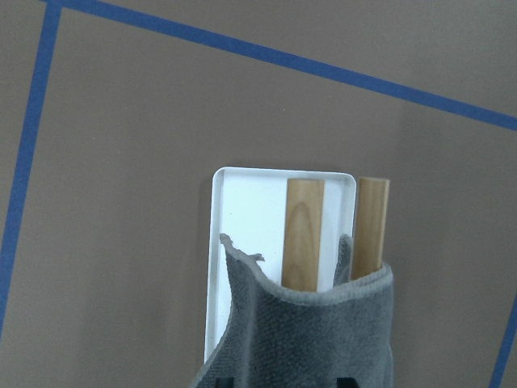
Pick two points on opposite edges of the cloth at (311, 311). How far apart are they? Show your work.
True size ~ 7.3 cm
Endpoints: (230, 311), (391, 312)
Size in pixels = sqrt((391 - 230)**2 + (312 - 311)**2) = 161 px
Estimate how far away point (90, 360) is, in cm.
27.5
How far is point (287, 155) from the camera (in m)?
0.278
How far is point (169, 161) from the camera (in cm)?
26.8
